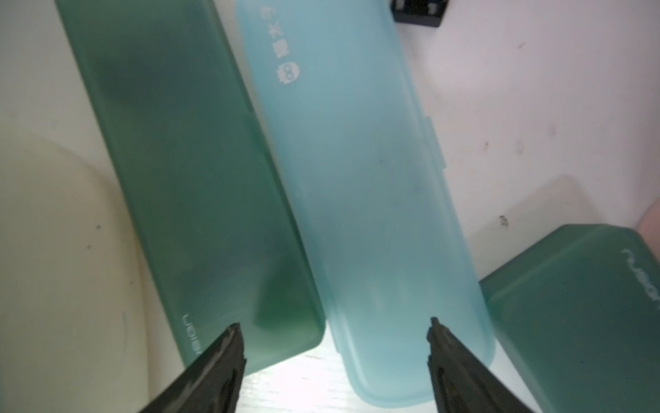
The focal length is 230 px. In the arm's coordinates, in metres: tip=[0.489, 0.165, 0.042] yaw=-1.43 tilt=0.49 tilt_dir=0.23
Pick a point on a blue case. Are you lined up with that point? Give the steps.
Blue case: pixel (356, 200)
Spot straight below the gripper: (333, 316)
Gap right in the image ~ 0.012 m
Gap up in the image ~ 0.053 m
Image right, in the arm's axes = (cos(yaw), sin(yaw)) = (cos(-1.43), sin(-1.43)) = (0.140, -0.990)
Image up, in the arm's axes = (-sin(yaw), cos(yaw)) = (0.990, 0.140)
Move = gap right * image right + gap up * image up = 0.012 * (0.140, -0.990) + 0.053 * (0.990, 0.140) = (0.054, -0.004) m
Target = tip + move = (0.489, 0.165) + (0.054, -0.004) = (0.543, 0.161) m
Distance to move = sqrt(0.054**2 + (-0.004)**2) = 0.054 m
Lined up (within 0.02 m)? 0.054 >= 0.02, so no
